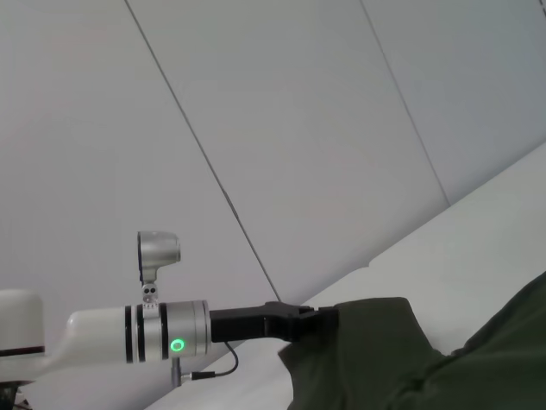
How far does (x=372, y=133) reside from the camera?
3.137 ft

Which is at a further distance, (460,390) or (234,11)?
(234,11)

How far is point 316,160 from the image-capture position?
91.9 cm

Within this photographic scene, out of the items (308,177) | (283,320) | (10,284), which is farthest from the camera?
(308,177)

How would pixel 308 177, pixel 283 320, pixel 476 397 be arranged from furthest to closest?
1. pixel 308 177
2. pixel 283 320
3. pixel 476 397

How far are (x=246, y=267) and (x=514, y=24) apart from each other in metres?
0.721

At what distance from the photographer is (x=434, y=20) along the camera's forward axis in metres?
0.990

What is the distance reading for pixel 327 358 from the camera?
57.2 centimetres

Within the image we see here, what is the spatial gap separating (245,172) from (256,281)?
187 millimetres

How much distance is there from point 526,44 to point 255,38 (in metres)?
0.572

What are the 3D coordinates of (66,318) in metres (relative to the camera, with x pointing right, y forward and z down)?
(-0.307, 0.788, 0.170)

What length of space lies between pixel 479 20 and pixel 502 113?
0.188 m

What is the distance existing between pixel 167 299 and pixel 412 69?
60.6 cm

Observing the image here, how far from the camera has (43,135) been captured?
0.771 metres

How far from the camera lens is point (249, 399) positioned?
65.4 centimetres

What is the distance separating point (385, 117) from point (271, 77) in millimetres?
232

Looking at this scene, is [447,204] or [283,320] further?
[447,204]

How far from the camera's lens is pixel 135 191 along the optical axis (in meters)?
0.817

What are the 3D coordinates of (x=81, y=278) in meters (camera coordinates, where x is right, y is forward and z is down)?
(-0.288, 0.793, 0.110)

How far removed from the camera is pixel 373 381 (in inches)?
20.72

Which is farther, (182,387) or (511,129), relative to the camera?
(511,129)

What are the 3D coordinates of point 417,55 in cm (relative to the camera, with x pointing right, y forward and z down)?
(26.9, 98.2, -27.9)

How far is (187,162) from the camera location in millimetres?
842
